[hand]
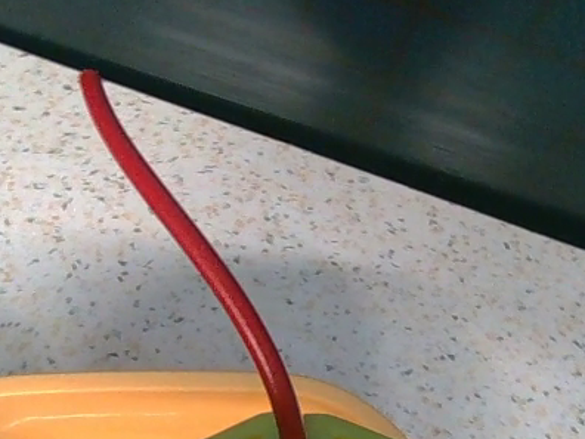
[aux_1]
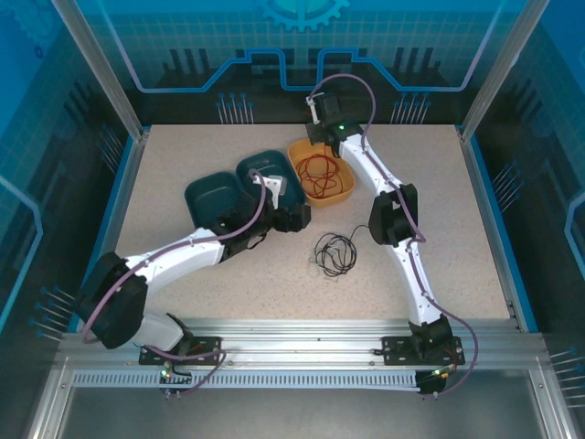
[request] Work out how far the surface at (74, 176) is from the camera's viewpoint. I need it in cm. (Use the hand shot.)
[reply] Somewhere near 25.2 centimeters.
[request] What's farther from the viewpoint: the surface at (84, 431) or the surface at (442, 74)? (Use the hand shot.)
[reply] It would be the surface at (442, 74).
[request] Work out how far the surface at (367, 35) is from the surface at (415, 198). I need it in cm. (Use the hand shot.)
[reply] They're about 8.7 centimeters apart.
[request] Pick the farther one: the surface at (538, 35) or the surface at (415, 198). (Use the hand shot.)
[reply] My answer is the surface at (415, 198).
